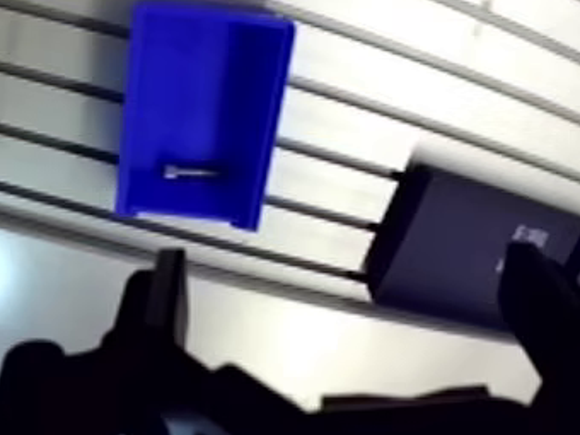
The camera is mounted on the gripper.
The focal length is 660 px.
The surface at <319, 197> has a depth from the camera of 0.540 m.
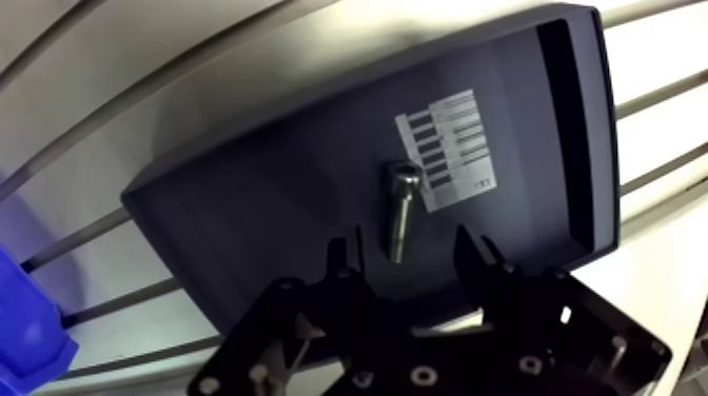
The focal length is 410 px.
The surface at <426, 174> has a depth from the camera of 0.178 m.
